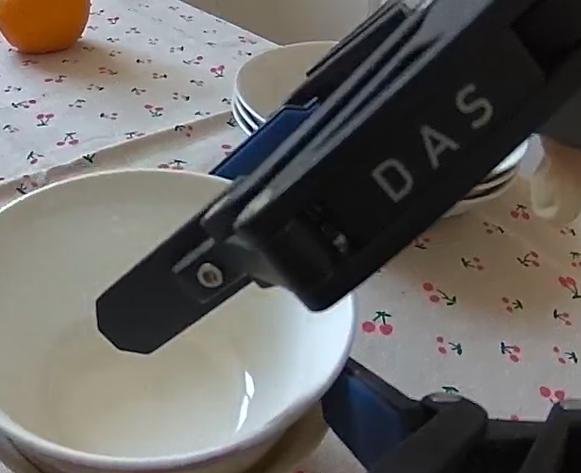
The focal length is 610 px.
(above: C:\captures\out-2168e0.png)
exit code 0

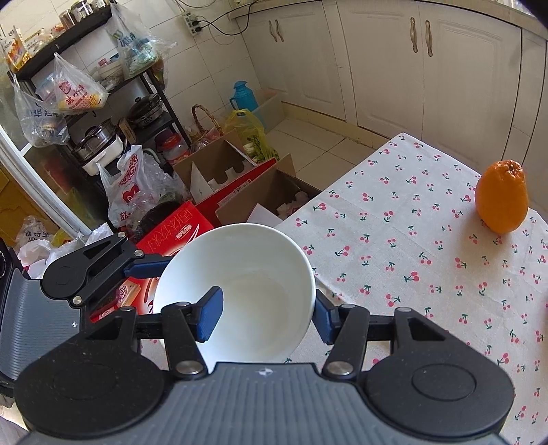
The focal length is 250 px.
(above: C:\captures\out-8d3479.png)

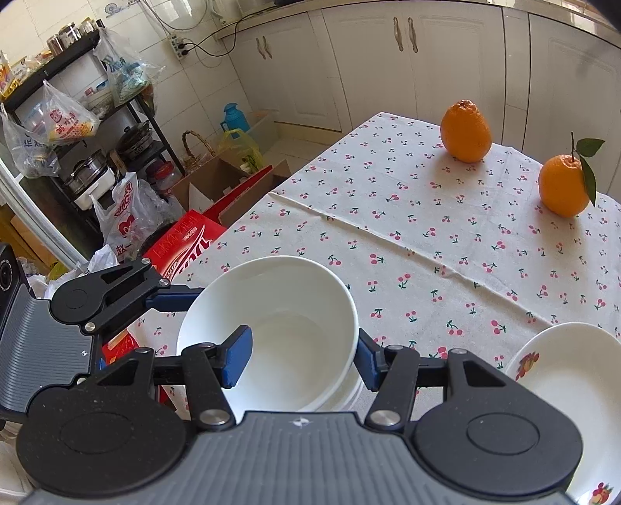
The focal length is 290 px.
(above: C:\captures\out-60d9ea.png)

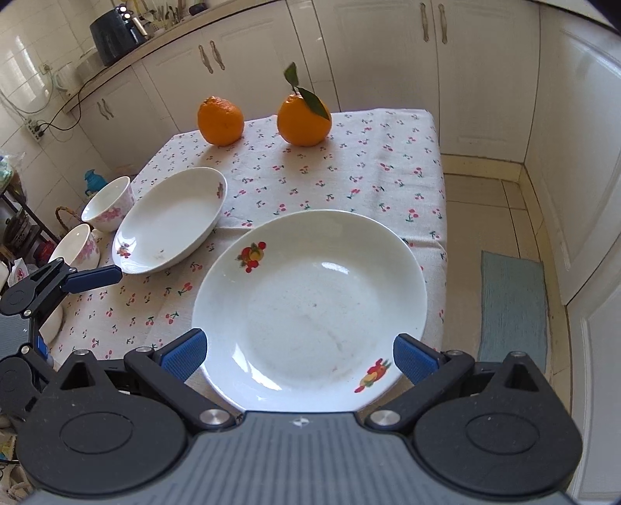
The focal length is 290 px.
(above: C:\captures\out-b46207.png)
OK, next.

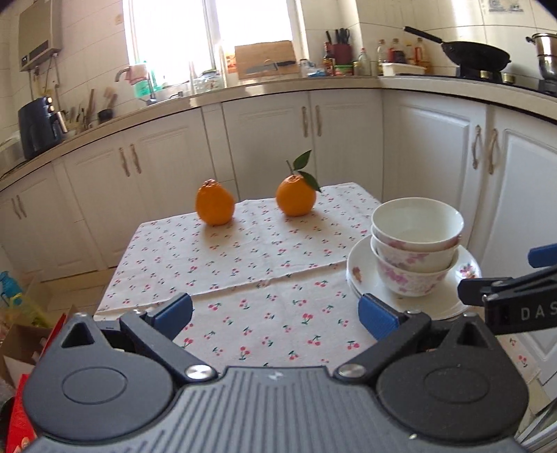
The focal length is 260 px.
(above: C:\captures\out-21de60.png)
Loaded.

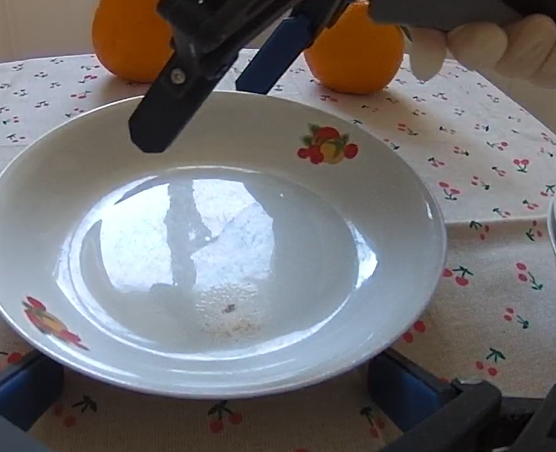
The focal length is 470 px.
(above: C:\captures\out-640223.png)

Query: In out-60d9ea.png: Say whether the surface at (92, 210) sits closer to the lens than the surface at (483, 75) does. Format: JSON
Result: {"value": false}
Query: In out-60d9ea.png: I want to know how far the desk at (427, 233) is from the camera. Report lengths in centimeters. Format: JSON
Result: {"value_cm": 30.9}
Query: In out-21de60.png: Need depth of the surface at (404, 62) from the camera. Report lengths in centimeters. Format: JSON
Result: {"value_cm": 109.3}
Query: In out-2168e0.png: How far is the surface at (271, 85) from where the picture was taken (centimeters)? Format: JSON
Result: {"value_cm": 38.7}
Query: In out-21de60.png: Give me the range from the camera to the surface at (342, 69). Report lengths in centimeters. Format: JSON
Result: {"value_cm": 123.7}
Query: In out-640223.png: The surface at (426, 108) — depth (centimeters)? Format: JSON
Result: {"value_cm": 35.7}
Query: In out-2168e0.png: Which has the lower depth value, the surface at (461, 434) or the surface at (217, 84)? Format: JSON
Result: {"value": "surface at (461, 434)"}
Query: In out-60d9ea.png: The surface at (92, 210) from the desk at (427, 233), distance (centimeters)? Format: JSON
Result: {"value_cm": 140.0}
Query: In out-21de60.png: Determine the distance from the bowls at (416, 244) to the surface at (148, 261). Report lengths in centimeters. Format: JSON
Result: {"value_cm": 43.6}
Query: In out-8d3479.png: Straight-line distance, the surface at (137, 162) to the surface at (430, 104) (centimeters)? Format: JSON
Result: {"value_cm": 124.1}
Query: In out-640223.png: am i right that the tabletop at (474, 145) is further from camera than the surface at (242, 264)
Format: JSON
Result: {"value": true}
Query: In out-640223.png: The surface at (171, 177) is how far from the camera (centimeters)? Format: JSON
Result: {"value_cm": 21.8}
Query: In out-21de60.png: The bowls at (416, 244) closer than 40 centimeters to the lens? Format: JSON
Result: {"value": true}
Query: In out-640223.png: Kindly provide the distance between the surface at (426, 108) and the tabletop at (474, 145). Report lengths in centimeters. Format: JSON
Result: {"value_cm": 6.0}
